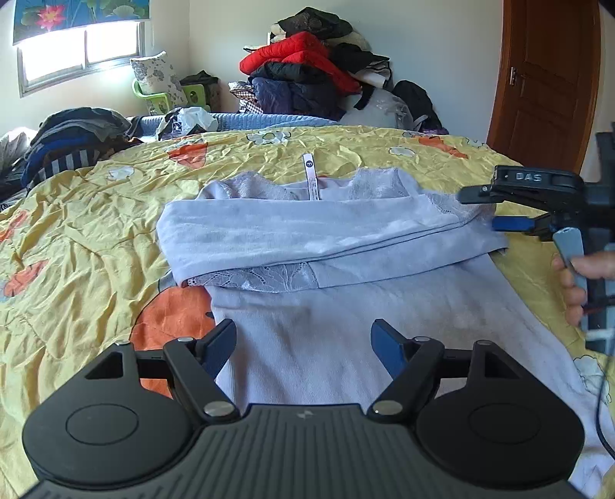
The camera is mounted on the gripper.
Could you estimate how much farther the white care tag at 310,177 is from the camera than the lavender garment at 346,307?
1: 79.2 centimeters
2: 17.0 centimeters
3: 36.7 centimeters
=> 2
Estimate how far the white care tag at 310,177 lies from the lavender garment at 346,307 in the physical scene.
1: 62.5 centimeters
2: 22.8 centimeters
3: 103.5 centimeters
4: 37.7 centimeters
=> 2
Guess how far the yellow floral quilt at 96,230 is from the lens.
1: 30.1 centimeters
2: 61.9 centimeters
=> 1
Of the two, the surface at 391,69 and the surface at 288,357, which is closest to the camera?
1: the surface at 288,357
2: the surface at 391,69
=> 1
